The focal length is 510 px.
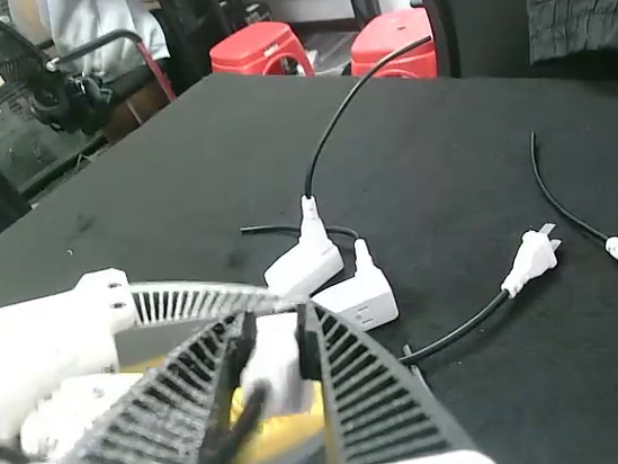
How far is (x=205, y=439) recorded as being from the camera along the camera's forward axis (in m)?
0.086

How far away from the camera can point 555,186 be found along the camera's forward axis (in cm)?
33.3

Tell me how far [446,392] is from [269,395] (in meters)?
0.171

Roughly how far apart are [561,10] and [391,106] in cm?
14.9

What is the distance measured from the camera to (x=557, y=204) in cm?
31.9

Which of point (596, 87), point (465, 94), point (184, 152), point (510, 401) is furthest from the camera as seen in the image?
point (184, 152)

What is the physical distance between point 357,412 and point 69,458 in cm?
4.7

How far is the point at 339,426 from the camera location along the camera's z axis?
8.9cm

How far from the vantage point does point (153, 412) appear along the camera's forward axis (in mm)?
89

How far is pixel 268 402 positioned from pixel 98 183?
51.0 cm

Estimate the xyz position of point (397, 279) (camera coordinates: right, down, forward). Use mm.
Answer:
(56, 30, 322)

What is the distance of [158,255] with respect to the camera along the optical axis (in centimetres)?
43.0

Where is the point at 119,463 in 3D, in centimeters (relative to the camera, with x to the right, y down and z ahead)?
(-2.9, 3.6, 7.9)

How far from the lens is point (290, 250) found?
1.127 feet

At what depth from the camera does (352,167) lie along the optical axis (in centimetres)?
42.3

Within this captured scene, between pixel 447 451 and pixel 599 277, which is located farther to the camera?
pixel 599 277

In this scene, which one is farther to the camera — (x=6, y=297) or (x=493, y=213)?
(x=6, y=297)

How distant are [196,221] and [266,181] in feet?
0.231

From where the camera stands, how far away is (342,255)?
35.4 centimetres

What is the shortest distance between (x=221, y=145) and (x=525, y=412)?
15.20 inches

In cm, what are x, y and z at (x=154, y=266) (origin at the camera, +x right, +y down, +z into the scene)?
(-12.7, 2.8, 42.0)

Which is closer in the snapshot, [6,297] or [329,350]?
[329,350]

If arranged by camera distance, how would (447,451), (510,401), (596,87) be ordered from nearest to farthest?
(447,451) < (510,401) < (596,87)
